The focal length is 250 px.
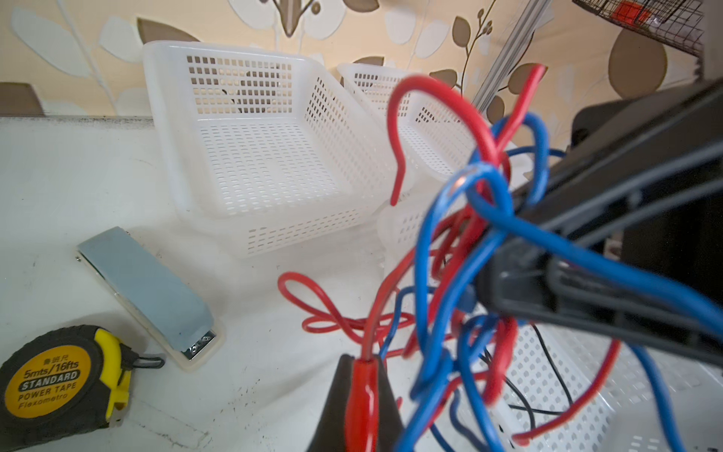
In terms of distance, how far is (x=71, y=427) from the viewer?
0.17 meters

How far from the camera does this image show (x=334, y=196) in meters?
0.41

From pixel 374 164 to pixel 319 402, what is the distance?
28.4cm

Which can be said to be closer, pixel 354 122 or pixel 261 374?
pixel 261 374

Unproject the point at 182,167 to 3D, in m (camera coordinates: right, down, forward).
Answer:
(-0.168, -0.052, 0.238)

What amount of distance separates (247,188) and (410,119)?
0.45 metres

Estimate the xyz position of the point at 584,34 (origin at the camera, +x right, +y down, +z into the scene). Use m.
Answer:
(0.504, -0.404, 0.569)

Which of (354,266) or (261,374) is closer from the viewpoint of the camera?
(261,374)

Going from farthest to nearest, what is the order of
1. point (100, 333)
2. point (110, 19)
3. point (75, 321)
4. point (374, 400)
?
point (110, 19) → point (75, 321) → point (100, 333) → point (374, 400)

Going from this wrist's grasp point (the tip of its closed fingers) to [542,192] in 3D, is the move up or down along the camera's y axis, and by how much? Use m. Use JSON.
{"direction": "up", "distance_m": 0.058}

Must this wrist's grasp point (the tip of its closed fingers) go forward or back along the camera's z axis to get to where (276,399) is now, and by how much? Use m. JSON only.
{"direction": "forward", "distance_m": 0.136}

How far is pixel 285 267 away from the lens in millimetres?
313

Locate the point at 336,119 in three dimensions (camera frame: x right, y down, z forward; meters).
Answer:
(-0.043, -0.172, 0.436)

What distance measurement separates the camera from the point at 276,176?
402mm

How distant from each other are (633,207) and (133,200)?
42.8 cm

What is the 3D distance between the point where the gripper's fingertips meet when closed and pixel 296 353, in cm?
19.1

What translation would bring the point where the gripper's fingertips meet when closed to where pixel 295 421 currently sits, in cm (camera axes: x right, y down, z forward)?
(-5.7, 11.2, 13.1)

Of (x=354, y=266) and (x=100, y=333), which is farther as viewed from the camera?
(x=354, y=266)

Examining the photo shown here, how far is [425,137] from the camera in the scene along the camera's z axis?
2.037 ft

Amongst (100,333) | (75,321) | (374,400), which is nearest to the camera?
(374,400)

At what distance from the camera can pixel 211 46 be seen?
391 millimetres

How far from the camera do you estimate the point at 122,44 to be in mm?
362

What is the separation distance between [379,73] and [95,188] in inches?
20.40

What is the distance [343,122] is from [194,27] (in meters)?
0.26

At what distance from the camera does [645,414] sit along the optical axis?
0.938 feet

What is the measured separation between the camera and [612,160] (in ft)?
0.18

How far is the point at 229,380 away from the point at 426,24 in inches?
26.59
